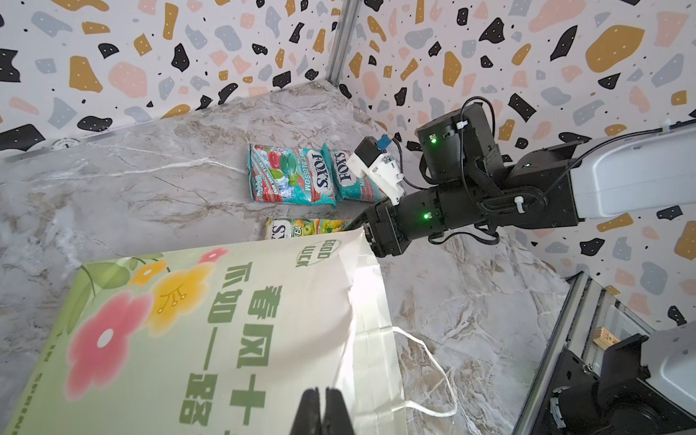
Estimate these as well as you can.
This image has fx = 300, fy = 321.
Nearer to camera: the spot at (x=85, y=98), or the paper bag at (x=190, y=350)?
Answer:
the paper bag at (x=190, y=350)
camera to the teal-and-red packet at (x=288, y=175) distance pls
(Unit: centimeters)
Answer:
50 cm
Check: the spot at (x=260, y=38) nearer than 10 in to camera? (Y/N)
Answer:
N
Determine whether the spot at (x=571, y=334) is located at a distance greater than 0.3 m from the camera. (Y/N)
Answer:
Y
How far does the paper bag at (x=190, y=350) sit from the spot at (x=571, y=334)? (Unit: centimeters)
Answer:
63 cm
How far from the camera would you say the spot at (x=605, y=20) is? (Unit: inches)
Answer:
21 in
